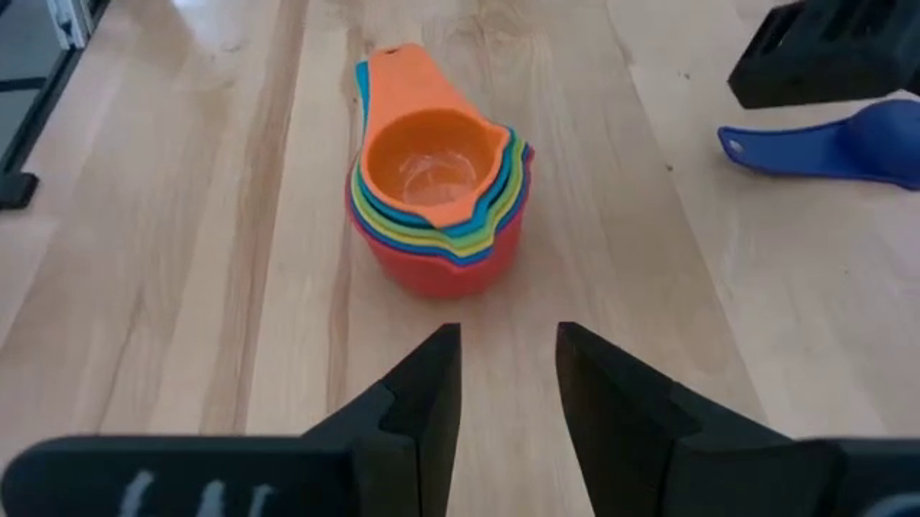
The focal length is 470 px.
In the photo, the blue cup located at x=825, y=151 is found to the right of the gripper.
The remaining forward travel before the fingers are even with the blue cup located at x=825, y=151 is 17.4cm.
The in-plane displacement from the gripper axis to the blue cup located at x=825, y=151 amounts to 19.9cm right and 2.2cm up.
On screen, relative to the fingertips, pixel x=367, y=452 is lower.
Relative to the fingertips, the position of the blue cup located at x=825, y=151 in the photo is higher.
